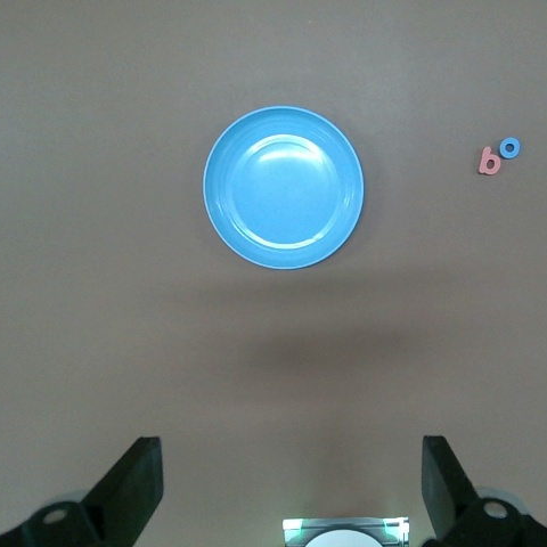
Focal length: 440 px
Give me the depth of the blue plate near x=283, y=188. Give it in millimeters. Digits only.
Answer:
561
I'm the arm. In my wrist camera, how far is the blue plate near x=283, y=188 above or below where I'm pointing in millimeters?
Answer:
141 up
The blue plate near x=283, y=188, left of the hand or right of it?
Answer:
left
